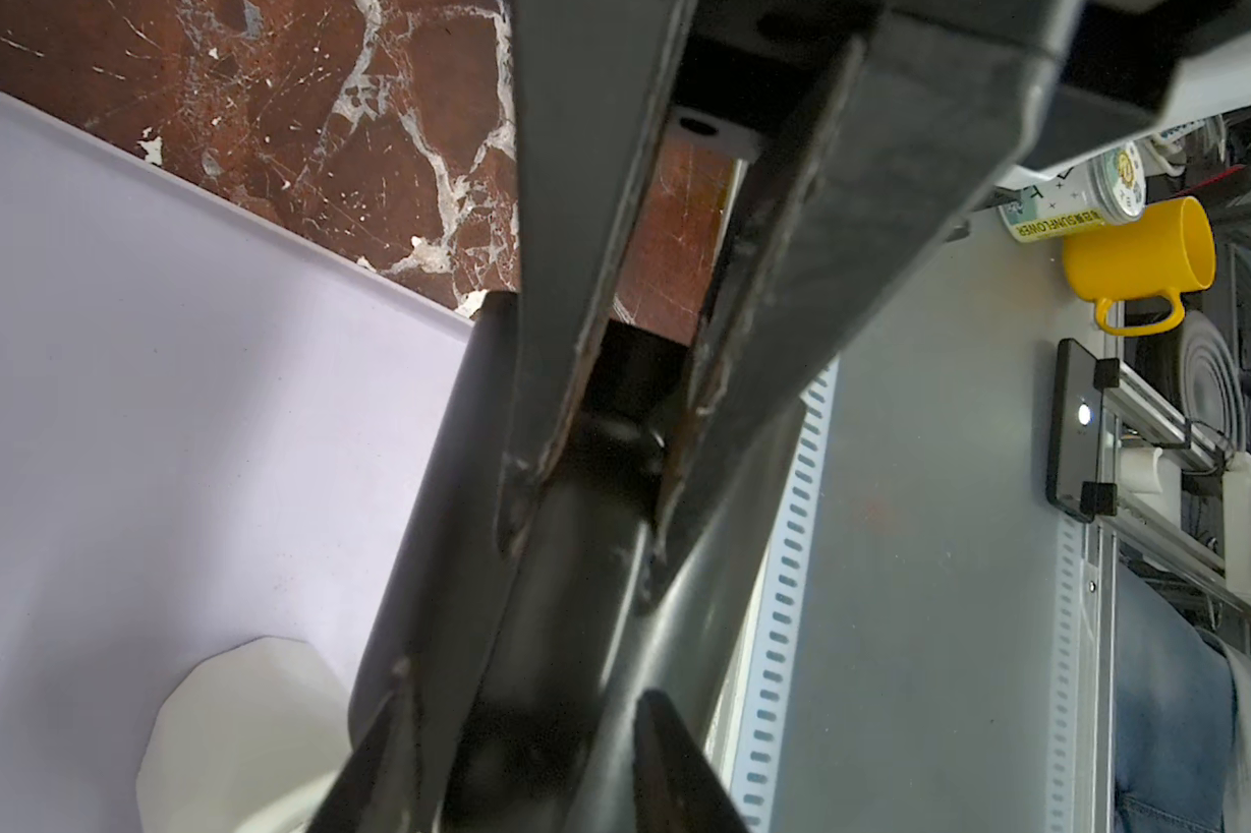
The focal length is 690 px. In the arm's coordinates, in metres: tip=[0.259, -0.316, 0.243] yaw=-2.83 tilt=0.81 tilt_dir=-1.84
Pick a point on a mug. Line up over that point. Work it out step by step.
Mug: pixel (562, 675)
Where the gripper would land: (531, 719)
Offset right in the picture ≈ 0.001 m
Offset up in the picture ≈ 0.007 m
Picture right, in the arm's axes = (cos(yaw), sin(yaw)) = (cos(-2.83), sin(-2.83)) = (-0.952, -0.307)
Picture up, in the arm's axes = (-sin(yaw), cos(yaw)) = (0.307, -0.952)
Move = offset right × picture right + offset up × picture up = 0.001 × (-0.952, -0.307) + 0.007 × (0.307, -0.952) = (0.001, -0.007) m
Target = tip + move = (0.259, -0.316) + (0.001, -0.007) = (0.260, -0.323) m
Length of the move = √(0.001² + (-0.007)²) = 0.007 m
Already lined up (within 0.02 m)? 0.007 < 0.02, so yes
